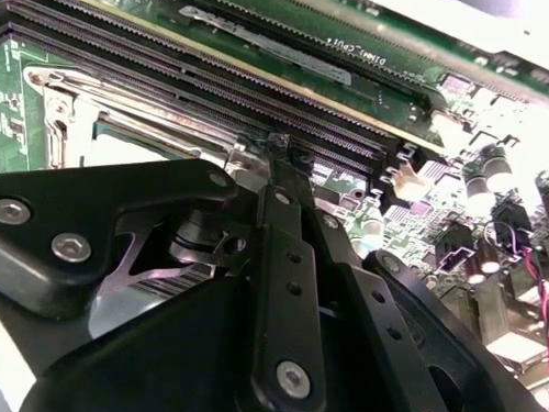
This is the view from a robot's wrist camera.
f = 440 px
Taking depth into account, the surface at (382, 34) and the surface at (282, 4) are 7.7 centimetres apart.
Depth comparison of the surface at (416, 135) and the surface at (68, 49): the farther is the surface at (68, 49).
From the viewpoint of this photo, the surface at (517, 189) is 15.0 centimetres away.
Behind the surface at (331, 409), at a greater camera distance, sits the surface at (461, 348), by 2.7 centimetres.
